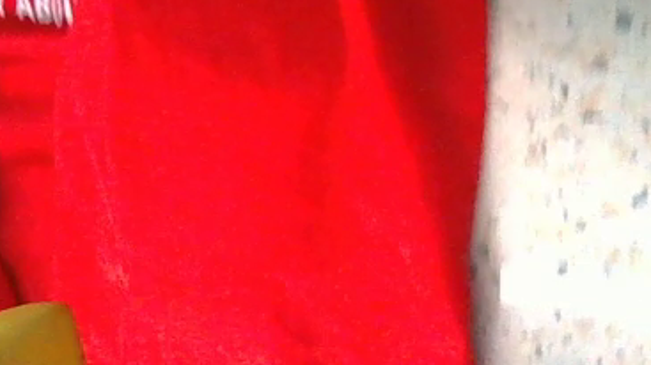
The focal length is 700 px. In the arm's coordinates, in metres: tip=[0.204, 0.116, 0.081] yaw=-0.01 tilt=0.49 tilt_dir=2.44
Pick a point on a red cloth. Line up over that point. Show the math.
Red cloth: pixel (247, 135)
Where the gripper would land: (503, 186)
Offset right in the picture ≈ -0.061 m
Offset up in the picture ≈ 0.009 m
Picture right, in the arm's axes = (cos(yaw), sin(yaw)) = (cos(-0.01), sin(-0.01)) = (1.000, -0.010)
Picture up, in the arm's axes = (-sin(yaw), cos(yaw)) = (0.010, 1.000)
Move = offset right × picture right + offset up × picture up = -0.061 × (1.000, -0.010) + 0.009 × (0.010, 1.000) = (-0.061, 0.010) m
Goal = tip + move = (0.204, 0.116) + (-0.061, 0.010) = (0.143, 0.126) m
Distance to move = √((-0.061)² + 0.010²) = 0.062 m
Lined up to begin with (within 0.02 m)? 0.062 ≥ 0.02, so no
